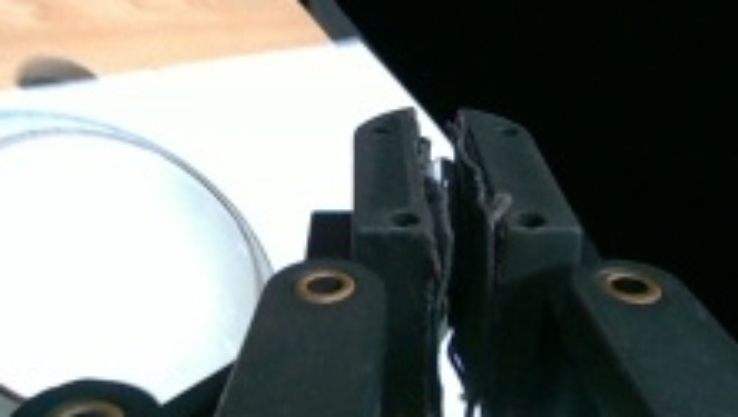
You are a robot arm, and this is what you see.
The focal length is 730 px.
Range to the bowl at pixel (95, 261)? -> 28.7 centimeters
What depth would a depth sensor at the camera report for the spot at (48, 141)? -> 26.6 centimeters
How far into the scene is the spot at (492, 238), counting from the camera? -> 8.3 centimeters
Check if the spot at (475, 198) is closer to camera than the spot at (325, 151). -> Yep
